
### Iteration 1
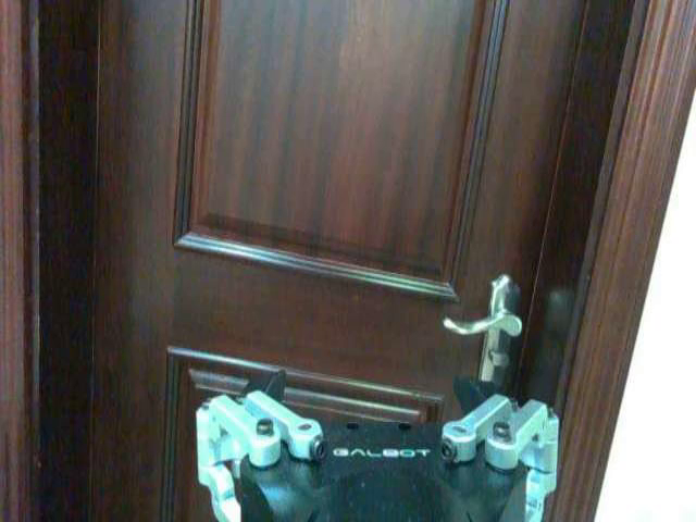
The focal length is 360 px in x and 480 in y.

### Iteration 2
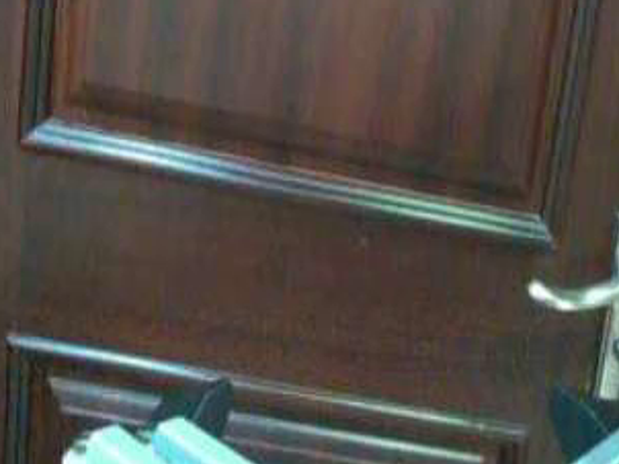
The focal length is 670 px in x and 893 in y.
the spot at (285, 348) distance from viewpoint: 58.4cm
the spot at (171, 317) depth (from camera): 58.4cm
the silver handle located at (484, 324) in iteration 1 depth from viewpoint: 52.7cm
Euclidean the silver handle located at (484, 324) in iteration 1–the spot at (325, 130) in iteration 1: 32.4cm
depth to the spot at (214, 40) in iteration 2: 55.0cm
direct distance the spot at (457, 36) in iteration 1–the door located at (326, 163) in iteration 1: 23.8cm
